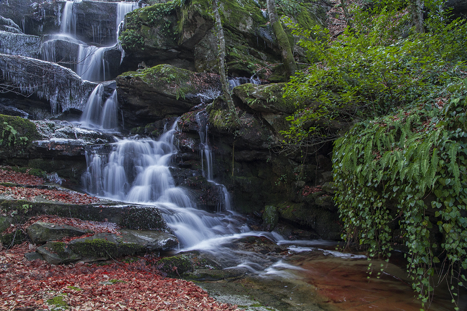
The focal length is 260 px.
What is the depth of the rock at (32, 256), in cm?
452.3
